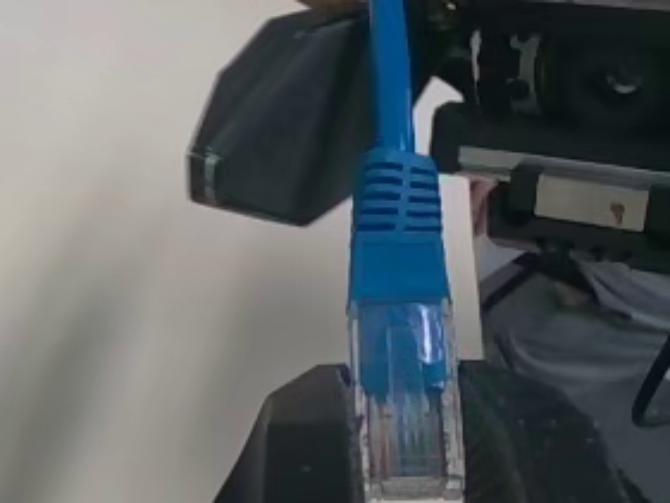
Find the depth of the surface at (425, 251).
110 mm.

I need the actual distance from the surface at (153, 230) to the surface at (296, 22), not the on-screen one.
170 mm.

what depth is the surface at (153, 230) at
320 mm.

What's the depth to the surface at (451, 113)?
195 mm.

